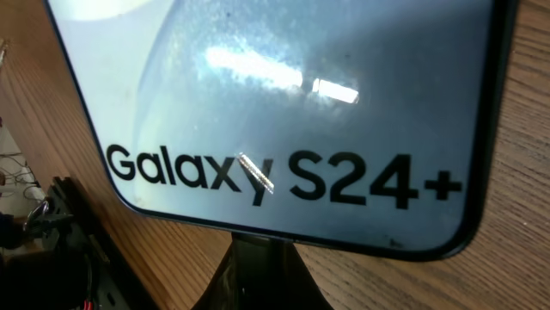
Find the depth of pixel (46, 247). About 34.0cm.
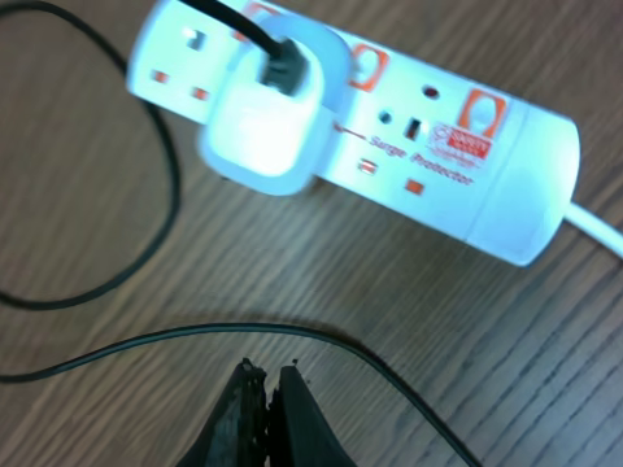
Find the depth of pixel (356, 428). About 22.6cm.
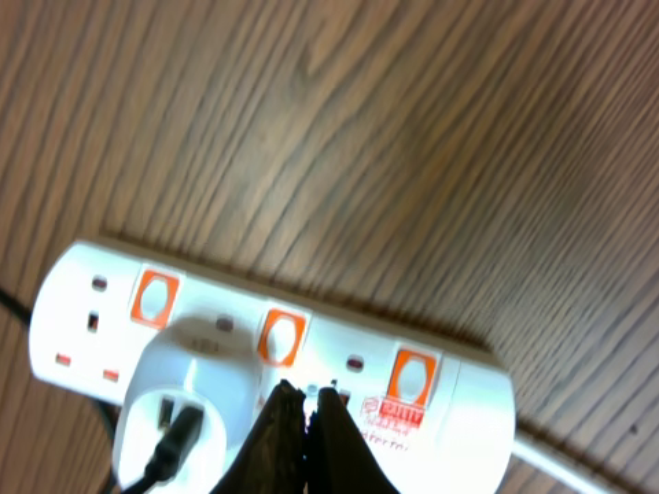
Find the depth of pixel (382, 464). About 18.5cm.
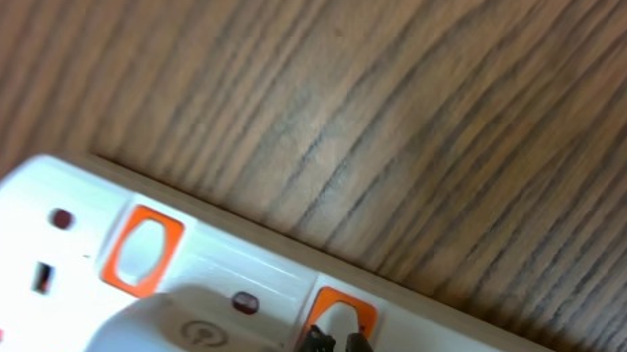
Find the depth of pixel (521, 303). About 11.9cm.
